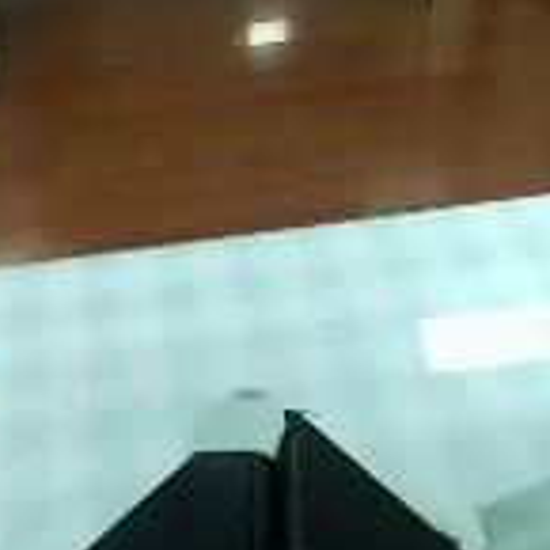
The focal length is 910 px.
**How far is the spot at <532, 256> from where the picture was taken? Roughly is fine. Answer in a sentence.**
From where the picture was taken, the spot at <532, 256> is about 97 centimeters away.

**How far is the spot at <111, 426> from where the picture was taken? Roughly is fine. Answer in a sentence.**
From where the picture was taken, the spot at <111, 426> is about 83 centimeters away.

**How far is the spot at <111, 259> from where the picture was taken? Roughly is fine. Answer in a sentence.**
From where the picture was taken, the spot at <111, 259> is about 99 centimeters away.

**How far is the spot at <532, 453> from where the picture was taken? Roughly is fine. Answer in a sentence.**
From where the picture was taken, the spot at <532, 453> is about 80 centimeters away.

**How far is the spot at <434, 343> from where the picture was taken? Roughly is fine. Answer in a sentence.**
From where the picture was taken, the spot at <434, 343> is about 89 centimeters away.

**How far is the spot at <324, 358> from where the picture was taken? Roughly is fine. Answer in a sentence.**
From where the picture was taken, the spot at <324, 358> is about 88 centimeters away.

